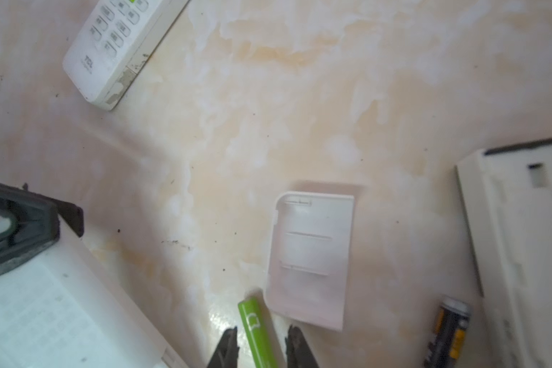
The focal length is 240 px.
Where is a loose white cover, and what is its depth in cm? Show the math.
Position in the image: (312, 257)
Edges: (269, 255), (348, 263)
Apparent span = sqrt((348 - 269)**2 + (263 - 255)**2) = 79 px
True span ~ 3.9 cm
Depth = focal length * true span / apparent span = 240 * 3.9 / 79 = 11.8 cm
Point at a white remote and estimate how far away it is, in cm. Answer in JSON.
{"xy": [47, 325], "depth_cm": 10.6}
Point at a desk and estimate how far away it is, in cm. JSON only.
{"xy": [327, 82], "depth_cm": 12.9}
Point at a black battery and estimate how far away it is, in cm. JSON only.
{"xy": [445, 347], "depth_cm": 9.2}
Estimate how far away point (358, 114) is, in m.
0.121
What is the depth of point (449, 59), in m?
0.111
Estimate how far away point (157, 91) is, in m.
0.169
